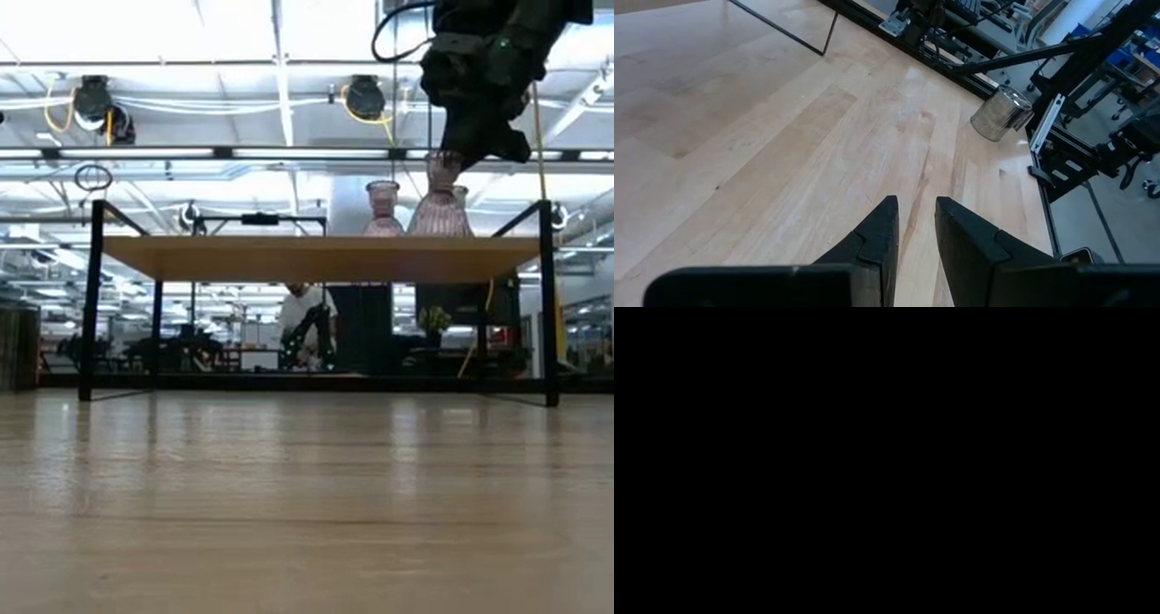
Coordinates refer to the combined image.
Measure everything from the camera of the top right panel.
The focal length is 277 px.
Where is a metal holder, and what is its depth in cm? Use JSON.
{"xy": [1002, 113], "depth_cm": 53.2}
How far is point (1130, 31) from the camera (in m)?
0.54
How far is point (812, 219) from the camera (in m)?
0.28
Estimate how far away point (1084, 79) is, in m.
0.61
